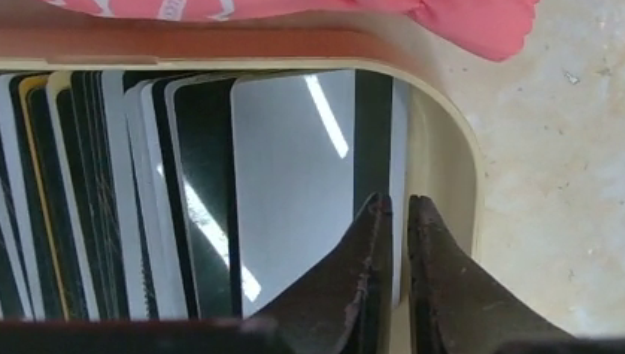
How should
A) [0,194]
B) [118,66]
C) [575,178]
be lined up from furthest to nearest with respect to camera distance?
1. [575,178]
2. [0,194]
3. [118,66]

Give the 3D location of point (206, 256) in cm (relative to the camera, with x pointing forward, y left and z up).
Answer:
(18.6, 2.9, -2.2)

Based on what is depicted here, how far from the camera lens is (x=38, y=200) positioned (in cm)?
18.2

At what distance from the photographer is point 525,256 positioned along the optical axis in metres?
0.229

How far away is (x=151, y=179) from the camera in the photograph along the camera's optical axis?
17.8 cm

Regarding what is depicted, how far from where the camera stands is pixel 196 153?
0.175 m

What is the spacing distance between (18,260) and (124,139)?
0.047 m

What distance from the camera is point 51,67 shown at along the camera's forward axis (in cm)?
16.4

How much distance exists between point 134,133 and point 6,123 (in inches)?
1.25

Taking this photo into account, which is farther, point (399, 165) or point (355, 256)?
point (399, 165)

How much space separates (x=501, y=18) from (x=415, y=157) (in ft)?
0.286

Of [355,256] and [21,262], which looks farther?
[21,262]

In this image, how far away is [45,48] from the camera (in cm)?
17.5

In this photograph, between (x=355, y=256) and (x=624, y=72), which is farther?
(x=624, y=72)

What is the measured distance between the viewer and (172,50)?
0.169 meters

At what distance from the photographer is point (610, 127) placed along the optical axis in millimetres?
207

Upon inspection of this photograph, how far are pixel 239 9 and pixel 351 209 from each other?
0.077 m

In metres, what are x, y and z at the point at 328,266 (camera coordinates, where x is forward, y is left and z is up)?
(0.104, -0.003, -0.014)

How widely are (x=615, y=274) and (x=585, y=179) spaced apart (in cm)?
4.3

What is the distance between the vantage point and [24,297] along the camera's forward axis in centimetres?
19.4

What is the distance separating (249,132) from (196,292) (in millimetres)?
50

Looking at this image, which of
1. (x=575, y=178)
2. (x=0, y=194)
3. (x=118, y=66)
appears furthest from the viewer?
(x=575, y=178)

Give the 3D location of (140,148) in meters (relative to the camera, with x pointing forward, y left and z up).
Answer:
(0.175, 0.044, 0.008)
